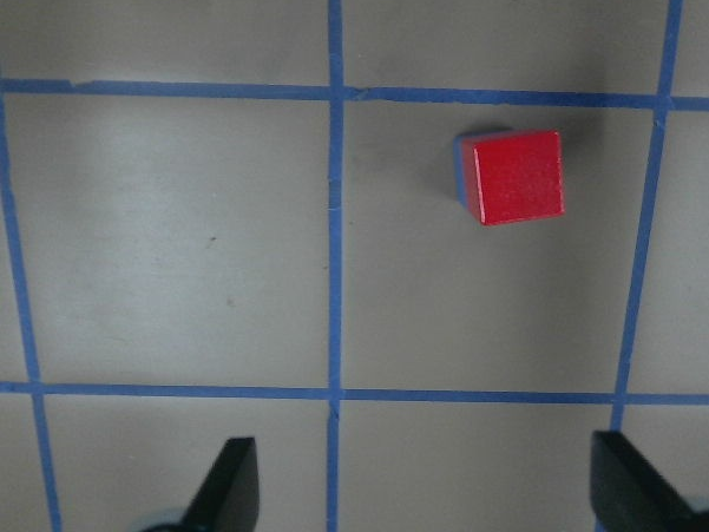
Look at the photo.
Query: How far do the fingertips need to slide left or right to match up with the red block at <514, 176>?
Result: 6.6 cm to the right
Query: How far is it, along the gripper's heading, from the fingertips to the red block at <514, 176>?
Result: ~16.7 cm
Query: Determine, in the wrist camera frame, whether the TCP must shift up or down to point straight at the red block at <514, 176>.
Result: up
